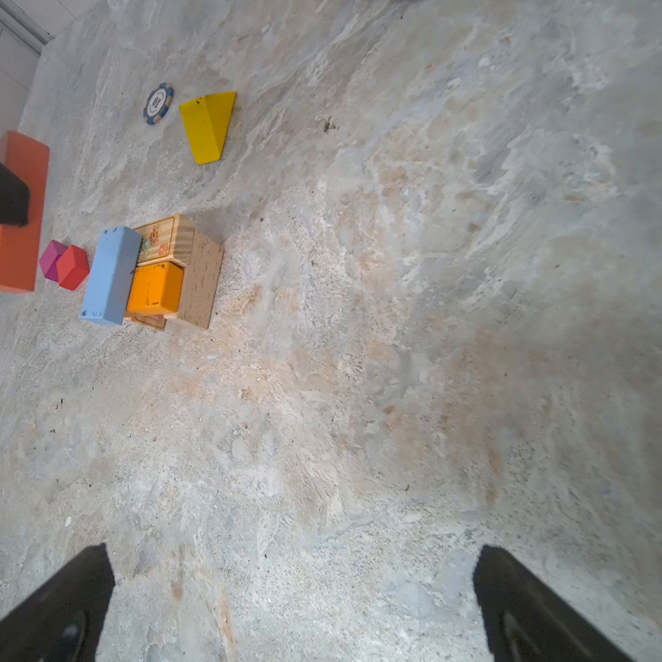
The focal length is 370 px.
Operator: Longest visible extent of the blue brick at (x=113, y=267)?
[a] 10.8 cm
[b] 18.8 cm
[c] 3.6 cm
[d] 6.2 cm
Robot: d
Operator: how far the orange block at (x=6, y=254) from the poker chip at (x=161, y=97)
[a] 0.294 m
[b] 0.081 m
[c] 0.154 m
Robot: a
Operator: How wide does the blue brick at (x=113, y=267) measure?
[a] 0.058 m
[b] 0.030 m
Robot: b
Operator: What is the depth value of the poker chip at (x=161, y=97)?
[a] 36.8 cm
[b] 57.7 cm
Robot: a
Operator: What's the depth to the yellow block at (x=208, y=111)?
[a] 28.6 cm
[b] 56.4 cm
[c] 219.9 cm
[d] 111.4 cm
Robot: a
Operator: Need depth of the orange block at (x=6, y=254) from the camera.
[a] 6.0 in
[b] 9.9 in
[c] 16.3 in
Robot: a
